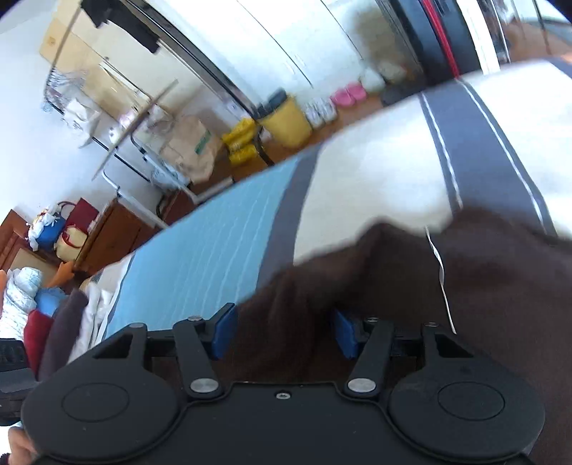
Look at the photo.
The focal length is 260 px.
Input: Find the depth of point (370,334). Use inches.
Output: 3.4 inches
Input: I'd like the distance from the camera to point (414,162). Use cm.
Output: 19.0 centimeters
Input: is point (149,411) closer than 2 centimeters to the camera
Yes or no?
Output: No
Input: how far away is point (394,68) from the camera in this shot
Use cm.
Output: 105.6 centimeters
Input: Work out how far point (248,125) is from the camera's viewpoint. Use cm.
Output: 150.1 centimeters
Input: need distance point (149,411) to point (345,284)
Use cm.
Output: 10.5 centimeters
